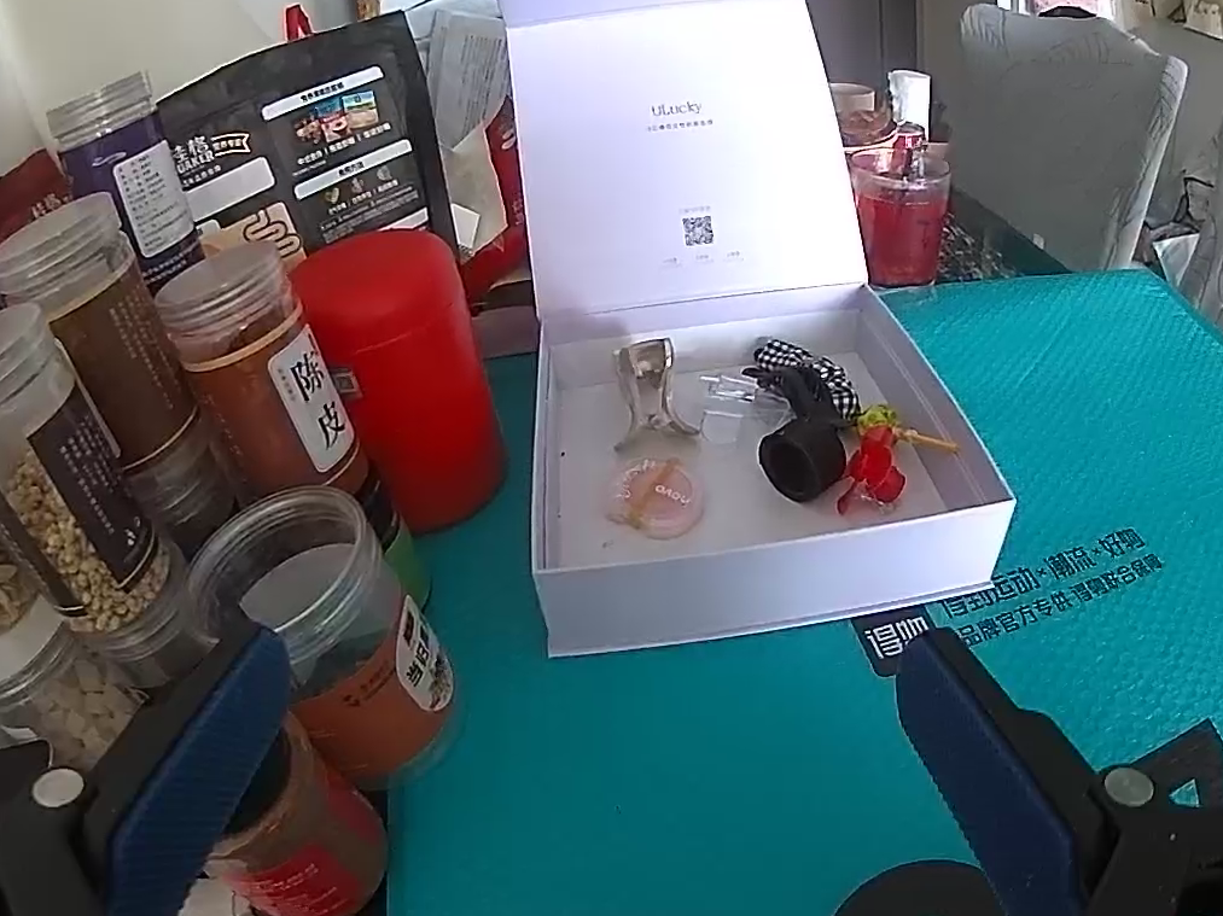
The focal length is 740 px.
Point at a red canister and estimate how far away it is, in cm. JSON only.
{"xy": [384, 297], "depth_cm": 34.1}
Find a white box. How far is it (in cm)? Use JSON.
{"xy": [673, 95], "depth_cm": 47.3}
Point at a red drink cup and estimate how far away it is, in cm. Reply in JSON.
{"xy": [901, 209], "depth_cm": 51.7}
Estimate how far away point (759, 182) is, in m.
0.47
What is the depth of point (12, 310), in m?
0.20
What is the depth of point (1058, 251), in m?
0.80
